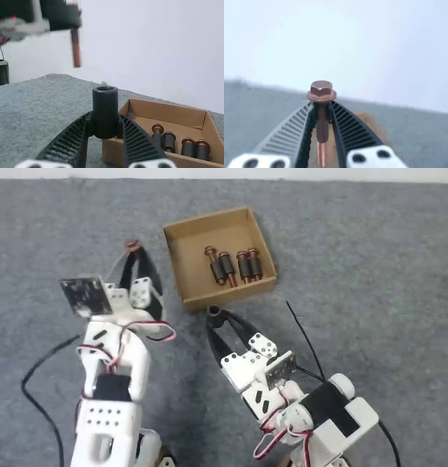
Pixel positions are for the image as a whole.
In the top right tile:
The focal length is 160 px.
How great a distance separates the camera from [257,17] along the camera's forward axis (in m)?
0.350

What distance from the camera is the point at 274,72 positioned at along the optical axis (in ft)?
1.407

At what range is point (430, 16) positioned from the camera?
35.7 cm

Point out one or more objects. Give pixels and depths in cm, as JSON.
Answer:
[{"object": "copper bolt", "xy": [321, 91], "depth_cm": 11.3}]

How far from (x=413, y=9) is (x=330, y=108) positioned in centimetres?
34.5

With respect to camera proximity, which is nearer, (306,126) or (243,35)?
(306,126)

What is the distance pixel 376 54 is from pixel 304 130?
362mm

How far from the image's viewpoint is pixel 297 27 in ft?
1.217

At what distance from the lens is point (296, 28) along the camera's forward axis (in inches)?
14.64

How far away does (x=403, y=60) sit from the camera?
0.421 meters

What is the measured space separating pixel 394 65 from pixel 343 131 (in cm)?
38.3

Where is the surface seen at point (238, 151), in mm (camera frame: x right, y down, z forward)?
(-139, 99, 232)

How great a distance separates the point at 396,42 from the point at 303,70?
250 mm

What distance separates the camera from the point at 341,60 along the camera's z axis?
424 millimetres

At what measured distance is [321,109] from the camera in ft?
0.386

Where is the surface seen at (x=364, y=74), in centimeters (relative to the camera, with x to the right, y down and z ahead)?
(8.6, -2.6, 44.7)

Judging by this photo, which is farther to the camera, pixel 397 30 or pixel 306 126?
pixel 397 30

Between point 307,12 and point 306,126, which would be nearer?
point 306,126
